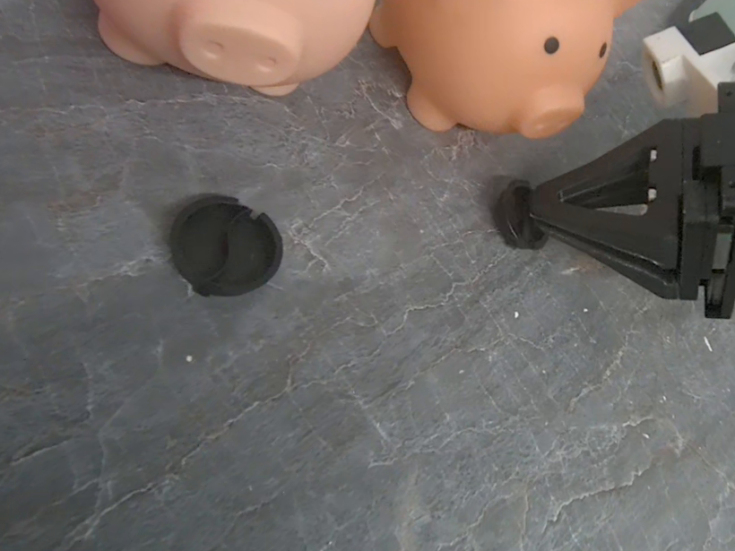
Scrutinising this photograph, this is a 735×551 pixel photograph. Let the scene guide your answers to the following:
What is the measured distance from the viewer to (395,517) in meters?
0.221

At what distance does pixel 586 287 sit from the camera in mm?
308

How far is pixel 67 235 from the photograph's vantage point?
8.83 inches

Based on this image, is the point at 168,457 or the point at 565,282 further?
the point at 565,282

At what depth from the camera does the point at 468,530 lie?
22.8 cm

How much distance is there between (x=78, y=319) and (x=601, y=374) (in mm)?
213

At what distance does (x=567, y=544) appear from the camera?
240 mm

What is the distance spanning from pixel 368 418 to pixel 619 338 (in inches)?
5.80

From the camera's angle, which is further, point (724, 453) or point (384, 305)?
point (724, 453)

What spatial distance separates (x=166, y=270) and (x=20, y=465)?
64mm

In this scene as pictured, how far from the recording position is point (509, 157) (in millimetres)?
326

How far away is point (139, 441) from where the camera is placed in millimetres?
206

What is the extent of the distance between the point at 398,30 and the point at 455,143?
59 millimetres

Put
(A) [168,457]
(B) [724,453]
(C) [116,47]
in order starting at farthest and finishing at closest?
(B) [724,453] → (C) [116,47] → (A) [168,457]

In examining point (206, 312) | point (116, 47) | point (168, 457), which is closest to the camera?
point (168, 457)

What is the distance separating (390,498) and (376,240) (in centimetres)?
9.8

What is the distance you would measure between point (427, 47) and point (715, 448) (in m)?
0.246

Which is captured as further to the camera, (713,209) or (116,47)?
(116,47)

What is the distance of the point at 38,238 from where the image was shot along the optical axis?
22.1cm

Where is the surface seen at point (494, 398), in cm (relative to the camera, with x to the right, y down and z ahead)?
(5.5, 4.9, 25.6)

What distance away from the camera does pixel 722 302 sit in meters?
0.249

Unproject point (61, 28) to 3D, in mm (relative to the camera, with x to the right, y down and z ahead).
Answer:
(-106, -86, 255)

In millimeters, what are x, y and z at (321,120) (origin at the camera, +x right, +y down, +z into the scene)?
(-18, -66, 284)
